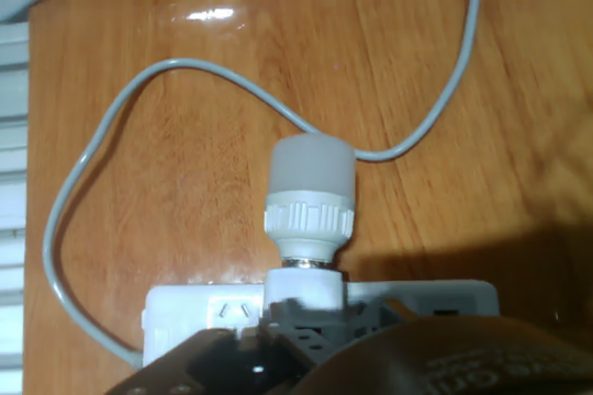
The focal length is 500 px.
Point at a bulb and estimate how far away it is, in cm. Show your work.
Position in the image: (309, 219)
Edge pixels: (308, 266), (311, 134)
Size in the image = sqrt((311 - 308)**2 + (266 - 134)**2) = 132 px
Real size ~ 6.9 cm
Distance = focal length * real size / size in the image = 500 * 6.9 / 132 = 26.1 cm
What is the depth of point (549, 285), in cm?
32.3
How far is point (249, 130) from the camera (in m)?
0.363
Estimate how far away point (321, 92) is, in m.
0.365
